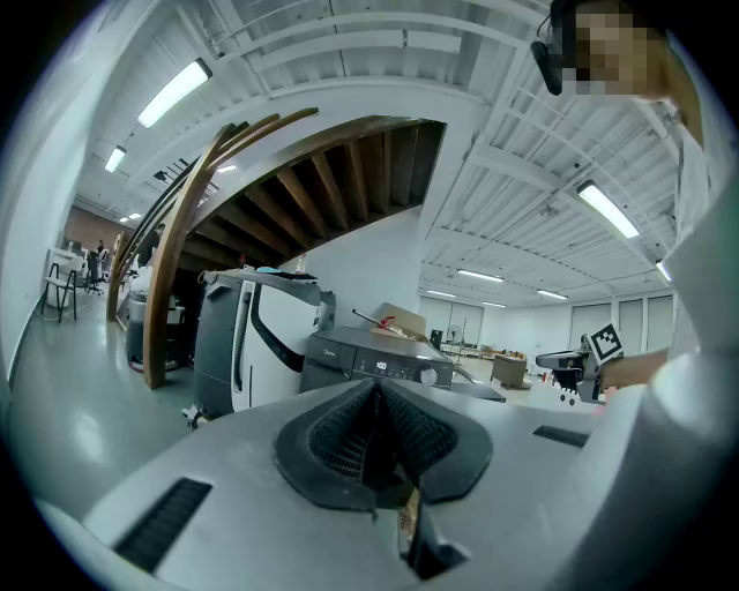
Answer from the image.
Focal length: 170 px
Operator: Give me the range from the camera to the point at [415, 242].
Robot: 7.0ft
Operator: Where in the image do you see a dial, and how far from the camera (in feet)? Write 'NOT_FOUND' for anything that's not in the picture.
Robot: [427, 375], 1.9ft
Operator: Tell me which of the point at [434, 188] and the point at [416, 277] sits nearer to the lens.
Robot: the point at [434, 188]
